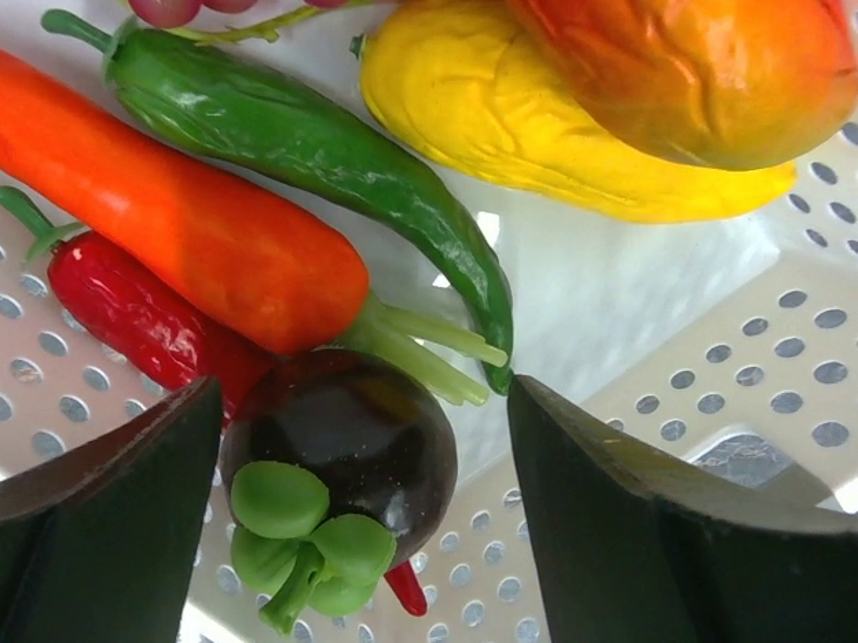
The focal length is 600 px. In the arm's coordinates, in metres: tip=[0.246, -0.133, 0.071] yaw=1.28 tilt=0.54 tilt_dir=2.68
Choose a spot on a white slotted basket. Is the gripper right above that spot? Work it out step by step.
White slotted basket: at (750, 326)
Where the gripper would land: (362, 379)
Gap right in the picture ≈ 0.135 m
Gap up in the picture ≈ -0.005 m (measured in the arm's xy plane; from this camera angle, the point appears above the landing spot)
Picture right, in the arm's axes = (cos(yaw), sin(yaw)) = (cos(1.28), sin(1.28)) = (0.287, 0.958)
Picture up, in the arm's axes = (-sin(yaw), cos(yaw)) = (-0.958, 0.287)
Move = gap right × picture right + gap up × picture up = 0.135 × (0.287, 0.958) + (-0.005) × (-0.958, 0.287) = (0.044, 0.128) m
Target = tip + move = (0.246, -0.133) + (0.044, 0.128) = (0.290, -0.005) m
Length of the move = √(0.044² + 0.128²) = 0.135 m
Lined up (within 0.02 m)? 0.135 ≥ 0.02, so no
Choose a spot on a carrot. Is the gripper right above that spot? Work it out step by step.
Carrot: at (239, 250)
Where the gripper would land: (362, 379)
Gap right in the picture ≈ -0.030 m
Gap up in the picture ≈ 0.031 m
Picture right, in the arm's axes = (cos(yaw), sin(yaw)) = (cos(1.28), sin(1.28)) = (0.287, 0.958)
Picture up, in the arm's axes = (-sin(yaw), cos(yaw)) = (-0.958, 0.287)
Move = gap right × picture right + gap up × picture up = -0.030 × (0.287, 0.958) + 0.031 × (-0.958, 0.287) = (-0.038, -0.020) m
Target = tip + move = (0.246, -0.133) + (-0.038, -0.020) = (0.208, -0.153) m
Length of the move = √((-0.038)² + (-0.020)²) = 0.043 m
Lined up (within 0.02 m)? 0.043 ≥ 0.02, so no
